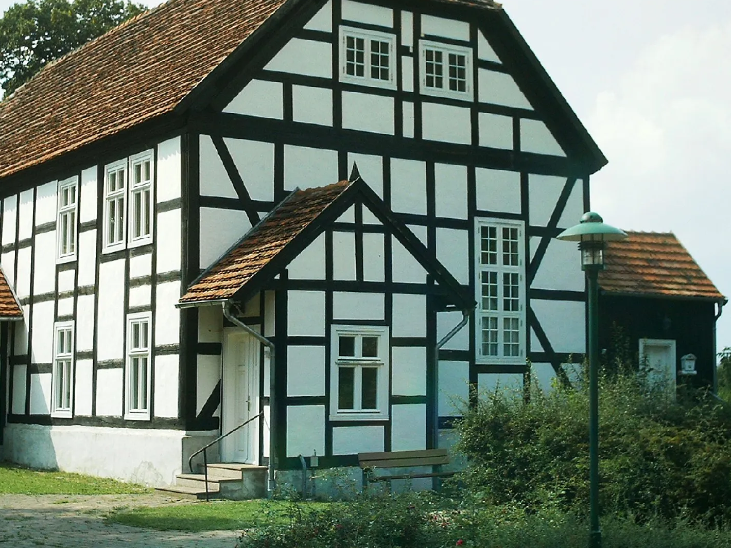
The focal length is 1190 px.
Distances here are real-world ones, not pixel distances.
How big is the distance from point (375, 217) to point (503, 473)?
5740 mm

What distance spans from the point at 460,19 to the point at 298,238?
705 centimetres

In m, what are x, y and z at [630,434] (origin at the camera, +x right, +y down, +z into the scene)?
(2.93, 1.77, 13.39)

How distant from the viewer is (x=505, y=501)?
14455 millimetres

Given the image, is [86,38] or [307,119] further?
[86,38]

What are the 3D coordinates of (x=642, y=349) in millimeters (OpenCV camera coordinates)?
(5763, 1562, 25152)

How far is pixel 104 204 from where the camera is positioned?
22084mm

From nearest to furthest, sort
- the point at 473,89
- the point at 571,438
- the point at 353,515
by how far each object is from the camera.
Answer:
the point at 353,515 → the point at 571,438 → the point at 473,89

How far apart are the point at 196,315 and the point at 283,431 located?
258cm

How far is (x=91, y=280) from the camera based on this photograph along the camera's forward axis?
22479mm

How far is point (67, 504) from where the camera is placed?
17.1 meters

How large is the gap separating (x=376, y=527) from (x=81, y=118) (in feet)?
47.8

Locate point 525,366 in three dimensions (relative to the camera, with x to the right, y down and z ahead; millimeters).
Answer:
(3056, 1757, 22967)

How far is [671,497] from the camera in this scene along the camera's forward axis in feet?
41.5

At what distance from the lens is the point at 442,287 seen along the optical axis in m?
19.7

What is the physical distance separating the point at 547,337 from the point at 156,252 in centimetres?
799

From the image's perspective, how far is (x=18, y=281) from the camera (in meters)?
25.6

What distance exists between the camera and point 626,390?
15.4 meters

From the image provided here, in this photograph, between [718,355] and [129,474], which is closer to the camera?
[129,474]

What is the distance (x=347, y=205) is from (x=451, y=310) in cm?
301

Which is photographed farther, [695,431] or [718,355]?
[718,355]

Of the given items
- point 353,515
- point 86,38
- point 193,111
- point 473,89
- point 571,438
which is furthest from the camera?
point 86,38

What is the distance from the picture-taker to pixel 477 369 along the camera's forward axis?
22.4 m
